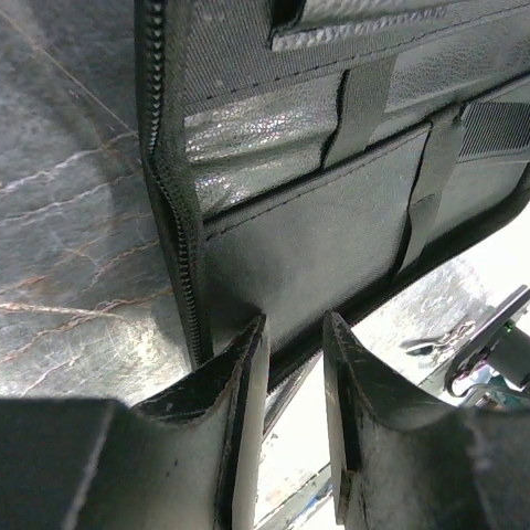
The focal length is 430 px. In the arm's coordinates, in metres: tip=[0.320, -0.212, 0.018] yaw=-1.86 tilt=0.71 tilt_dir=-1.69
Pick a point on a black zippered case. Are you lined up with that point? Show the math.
Black zippered case: at (310, 188)
Spot straight below the gripper: (281, 308)
Offset right in the image ≈ 0.012 m
Offset up in the image ≈ 0.046 m
Image right, in the arm's axes = (cos(yaw), sin(yaw)) = (cos(-1.86), sin(-1.86)) = (-0.285, -0.958)
Image up, in the arm's axes = (-sin(yaw), cos(yaw)) = (0.958, -0.285)
Move = offset right * image right + offset up * image up = 0.012 * (-0.285, -0.958) + 0.046 * (0.958, -0.285) = (0.041, -0.025) m
Goal = tip + move = (0.320, -0.212) + (0.041, -0.025) = (0.361, -0.237) m
Length of the move = sqrt(0.041^2 + (-0.025)^2) = 0.048 m
Lined up (within 0.02 m)? 0.048 >= 0.02, so no
